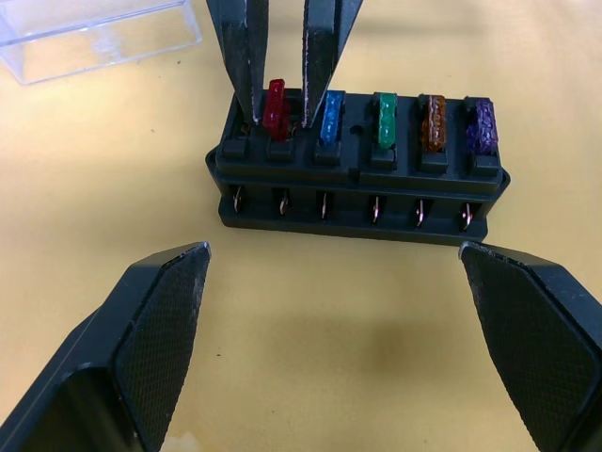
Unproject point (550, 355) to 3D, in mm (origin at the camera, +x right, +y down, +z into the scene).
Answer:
(46, 24, 66)

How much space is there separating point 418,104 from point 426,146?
0.02 meters

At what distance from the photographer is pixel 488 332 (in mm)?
88

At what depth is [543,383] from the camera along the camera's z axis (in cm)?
6.7

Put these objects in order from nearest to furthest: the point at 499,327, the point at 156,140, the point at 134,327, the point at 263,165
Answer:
the point at 134,327
the point at 499,327
the point at 263,165
the point at 156,140

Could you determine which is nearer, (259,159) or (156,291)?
(156,291)

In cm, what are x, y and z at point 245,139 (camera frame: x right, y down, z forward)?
(-1.7, -2.7, 12.2)

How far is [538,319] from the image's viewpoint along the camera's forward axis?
2.70 inches

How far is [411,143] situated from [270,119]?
4.7cm

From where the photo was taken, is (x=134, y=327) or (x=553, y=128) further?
(x=553, y=128)

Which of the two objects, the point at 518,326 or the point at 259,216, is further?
the point at 259,216

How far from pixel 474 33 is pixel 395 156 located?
0.12 metres

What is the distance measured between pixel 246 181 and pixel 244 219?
0.02 meters

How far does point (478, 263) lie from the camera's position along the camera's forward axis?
0.304 feet

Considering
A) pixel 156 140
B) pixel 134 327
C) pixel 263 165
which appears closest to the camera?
pixel 134 327

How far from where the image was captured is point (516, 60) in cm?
17.6

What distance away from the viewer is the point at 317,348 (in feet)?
0.39

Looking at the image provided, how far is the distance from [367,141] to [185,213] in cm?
7.6

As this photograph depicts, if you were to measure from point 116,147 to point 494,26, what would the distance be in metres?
0.20

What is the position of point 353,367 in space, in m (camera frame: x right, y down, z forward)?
(0.018, 0.046, 0.116)

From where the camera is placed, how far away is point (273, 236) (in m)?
0.14

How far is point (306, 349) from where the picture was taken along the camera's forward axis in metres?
0.12

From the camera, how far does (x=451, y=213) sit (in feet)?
0.42
